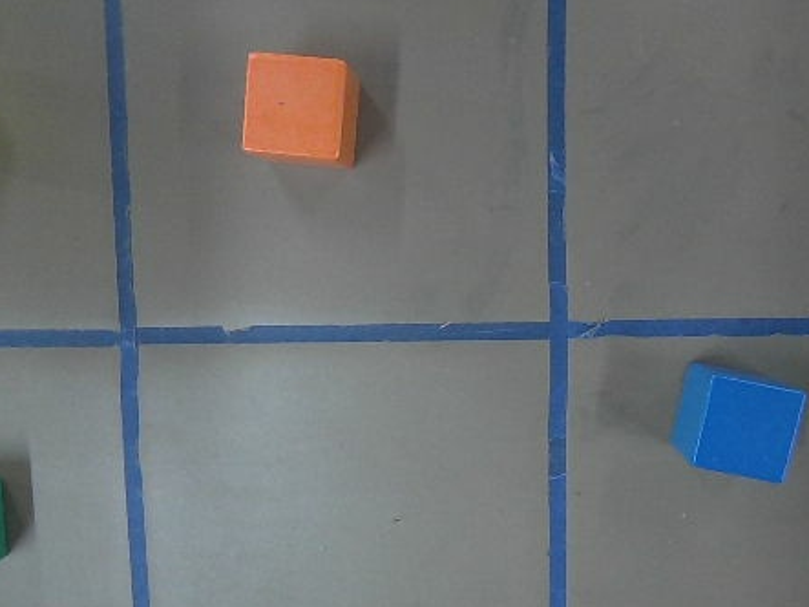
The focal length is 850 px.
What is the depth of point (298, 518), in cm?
49.5
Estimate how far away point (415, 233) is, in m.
0.47
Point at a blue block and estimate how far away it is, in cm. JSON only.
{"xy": [738, 419], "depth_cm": 42.8}
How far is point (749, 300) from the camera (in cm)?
47.2
